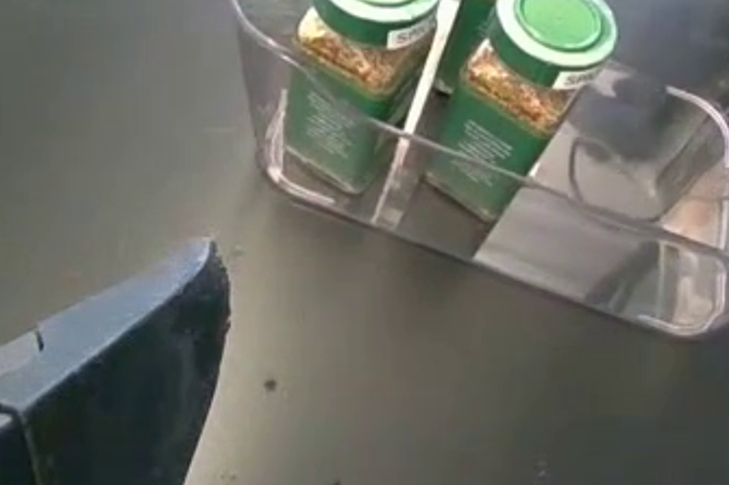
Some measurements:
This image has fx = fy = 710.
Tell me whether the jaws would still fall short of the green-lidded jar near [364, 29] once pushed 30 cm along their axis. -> Nope
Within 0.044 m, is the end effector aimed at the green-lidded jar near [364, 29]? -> Yep
